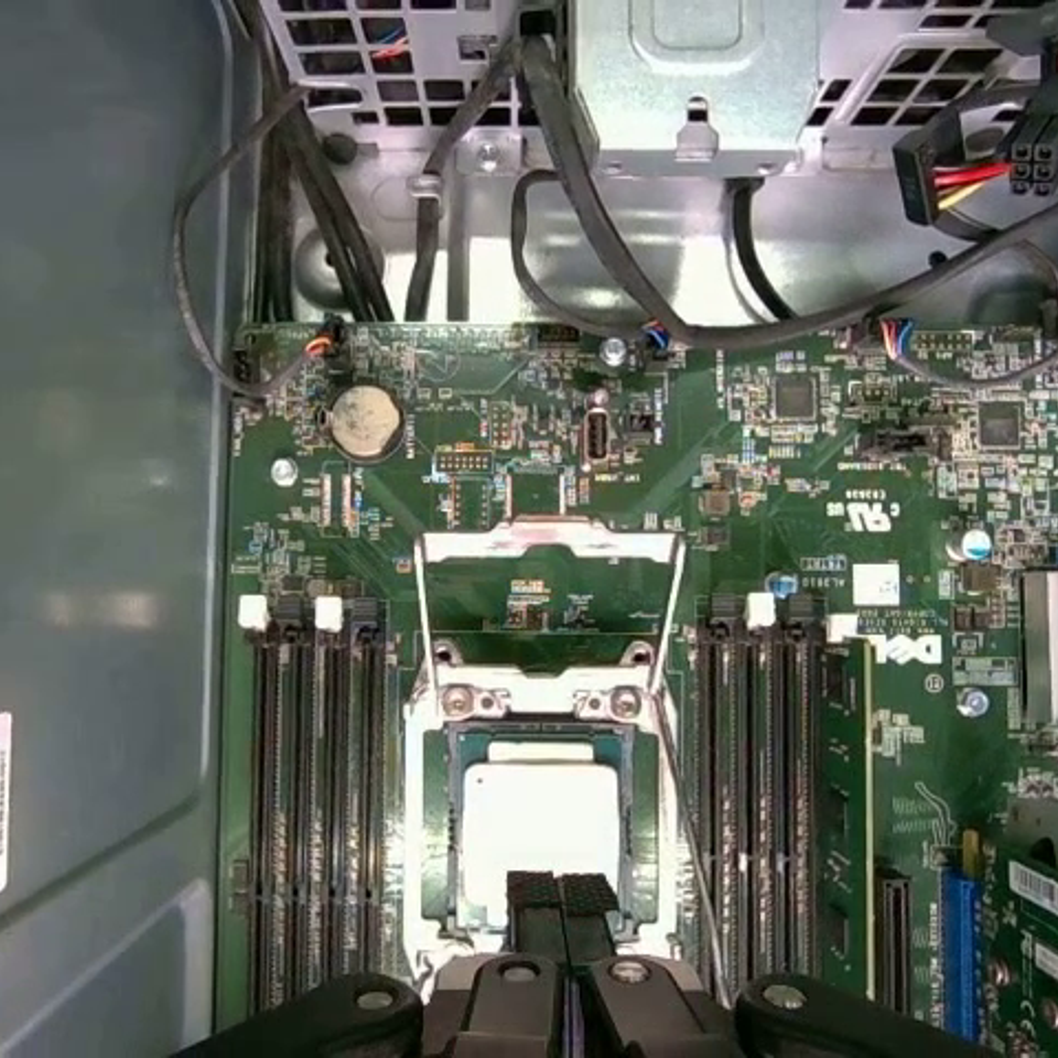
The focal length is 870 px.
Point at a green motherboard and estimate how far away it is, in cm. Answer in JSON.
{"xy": [787, 541], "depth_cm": 24.7}
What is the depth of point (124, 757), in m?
0.19
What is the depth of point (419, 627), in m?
0.24
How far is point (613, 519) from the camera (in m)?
0.25
